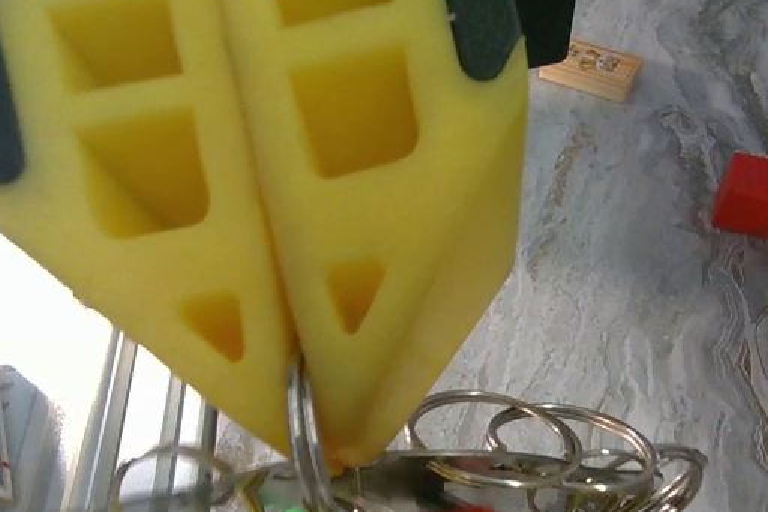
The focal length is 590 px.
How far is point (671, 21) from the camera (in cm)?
41.4
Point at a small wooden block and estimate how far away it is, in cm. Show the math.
Pixel: (602, 71)
Edge pixels: (582, 91), (596, 45)
Span in the image = √((596 − 582)² + (91 − 45)²) = 48 px
True span ≈ 3.2 cm
Depth = focal length × true span / span in the image = 590 × 3.2 / 48 = 39.3 cm
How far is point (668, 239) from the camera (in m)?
0.322
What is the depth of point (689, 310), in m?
0.300
